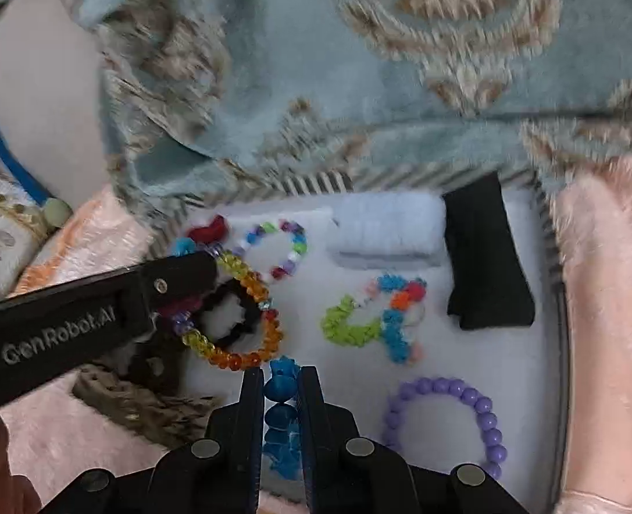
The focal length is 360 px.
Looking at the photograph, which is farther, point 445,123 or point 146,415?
point 445,123

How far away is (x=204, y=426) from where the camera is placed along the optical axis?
193 mm

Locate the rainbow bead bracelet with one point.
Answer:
(235,317)

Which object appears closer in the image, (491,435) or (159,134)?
(491,435)

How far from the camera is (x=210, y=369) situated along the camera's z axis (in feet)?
0.782

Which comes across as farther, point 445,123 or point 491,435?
point 445,123

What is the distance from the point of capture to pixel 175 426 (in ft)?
0.642

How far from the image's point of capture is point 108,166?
42.8 cm

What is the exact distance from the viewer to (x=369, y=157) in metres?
0.311

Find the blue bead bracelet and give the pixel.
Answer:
(281, 422)

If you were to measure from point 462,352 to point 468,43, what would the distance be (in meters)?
0.254

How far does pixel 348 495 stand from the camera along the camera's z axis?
66 mm

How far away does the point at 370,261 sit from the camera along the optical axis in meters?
0.242

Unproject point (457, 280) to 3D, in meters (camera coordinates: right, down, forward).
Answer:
(0.083, 0.012, 0.197)

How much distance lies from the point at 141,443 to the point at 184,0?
45.9 cm

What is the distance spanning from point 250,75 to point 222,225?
0.553 feet

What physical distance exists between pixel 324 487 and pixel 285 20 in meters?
0.365

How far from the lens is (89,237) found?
460 millimetres

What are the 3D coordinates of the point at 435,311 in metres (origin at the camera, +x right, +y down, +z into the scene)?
(0.074, 0.032, 0.210)

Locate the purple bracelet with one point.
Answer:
[444, 419]
